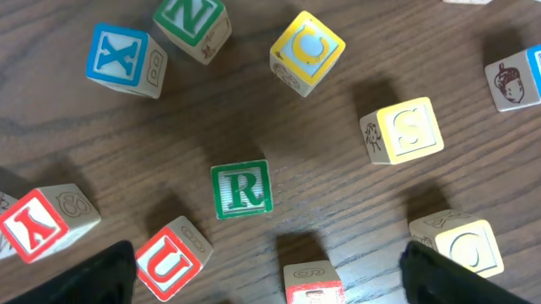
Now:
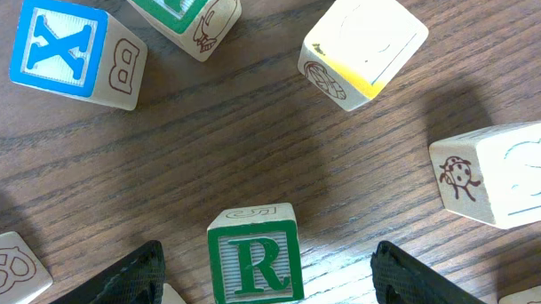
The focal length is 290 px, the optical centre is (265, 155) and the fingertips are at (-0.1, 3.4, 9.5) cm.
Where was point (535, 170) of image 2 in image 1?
[411, 127]
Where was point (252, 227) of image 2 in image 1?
[239, 165]
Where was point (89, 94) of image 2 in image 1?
[136, 84]
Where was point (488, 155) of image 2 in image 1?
[383, 119]
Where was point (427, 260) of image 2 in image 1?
[360, 198]
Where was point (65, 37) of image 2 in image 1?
[121, 49]
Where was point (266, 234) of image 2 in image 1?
[248, 169]
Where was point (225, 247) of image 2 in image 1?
[222, 179]
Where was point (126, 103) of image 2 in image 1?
[154, 93]
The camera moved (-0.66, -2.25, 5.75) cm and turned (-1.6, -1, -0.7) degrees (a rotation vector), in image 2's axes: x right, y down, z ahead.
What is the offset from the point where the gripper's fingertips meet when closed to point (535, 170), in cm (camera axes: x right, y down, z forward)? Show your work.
In image 1: (411, 127)
Lens distortion: small
Corrected for the turn = (411, 127) rotated by (1.6, 1, 0.7) degrees = (418, 120)
Parallax in x = 418 - 535 = -117 px
Pixels from centre = 418 - 265 = 153 px
Depth = (focal length * move right - pixels from centre * move ahead) / parallax = (290 * (-0.66) - 153 * 5.75) / (-117) = (-191.4 - 879.75) / (-117) = -1071.15 / (-117) = 9.2 cm
Right of the camera = (x - centre x) * depth / focal length = (535 - 265) * 9.2 / 290 = 8.6 cm
Down from the camera = (y - centre y) * depth / focal length = (170 - 155) * 9.2 / 290 = 0.5 cm
From the fingertips = (right, down, depth) - fingertips = (8.6, 0.5, 9.2) - (-0.1, 3.4, 9.5) = (8.7, -2.9, -0.3) cm
Between the fingers? no
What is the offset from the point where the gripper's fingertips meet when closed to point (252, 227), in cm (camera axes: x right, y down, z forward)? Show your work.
In image 1: (239, 165)
Lens distortion: small
Corrected for the turn = (239, 165) rotated by (1.6, 1, 0.7) degrees = (244, 157)
Parallax in y = 157 - 227 = -70 px
Pixels from centre = 157 - 155 = 2 px
Depth = (focal length * move down - pixels from centre * move ahead) / parallax = (290 * (-2.25) - 2 * 5.75) / (-70) = (-652.5 - 11.5) / (-70) = -664 / (-70) = 9.5 cm
Right of the camera = (x - centre x) * depth / focal length = (252 - 265) * 9.5 / 290 = -0.4 cm
Down from the camera = (y - centre y) * depth / focal length = (227 - 155) * 9.5 / 290 = 2.4 cm
From the fingertips = (right, down, depth) - fingertips = (-0.4, 2.4, 9.5) - (-0.1, 3.4, 9.5) = (-0.3, -1.0, 0.0) cm
Between the fingers? yes
